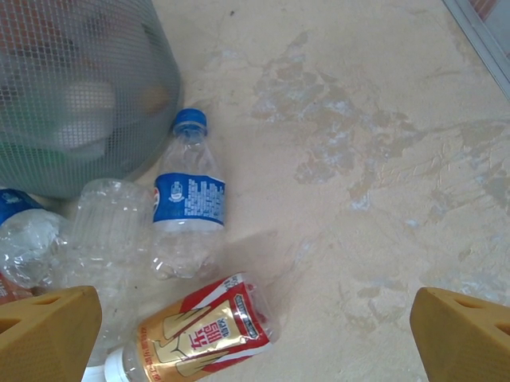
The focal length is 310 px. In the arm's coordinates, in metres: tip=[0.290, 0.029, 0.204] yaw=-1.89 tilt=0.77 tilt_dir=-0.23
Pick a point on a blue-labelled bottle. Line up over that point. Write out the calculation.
Blue-labelled bottle: pixel (190, 185)
Spot straight below the gripper: (276, 291)
Gap right in the image ≈ -0.070 m
Gap up in the image ≈ 0.087 m
Image right, in the arm's axes = (cos(yaw), sin(yaw)) = (cos(-1.89), sin(-1.89)) = (-0.314, -0.949)
Image up, in the arm's axes = (-sin(yaw), cos(yaw)) = (0.949, -0.314)
Move = gap right · image right + gap up · image up = -0.070 · (-0.314, -0.949) + 0.087 · (0.949, -0.314) = (0.105, 0.039) m
Target = tip + move = (0.290, 0.029) + (0.105, 0.039) = (0.395, 0.068) m
Length of the move = √(0.105² + 0.039²) = 0.112 m
Lined up already (within 0.02 m)? 0.112 ≥ 0.02, so no
